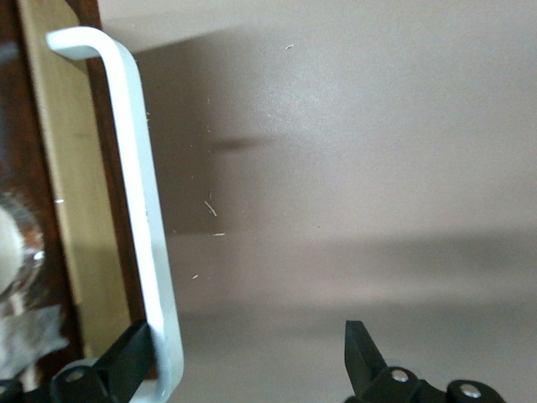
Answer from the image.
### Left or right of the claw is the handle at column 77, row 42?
It's left for the handle at column 77, row 42.

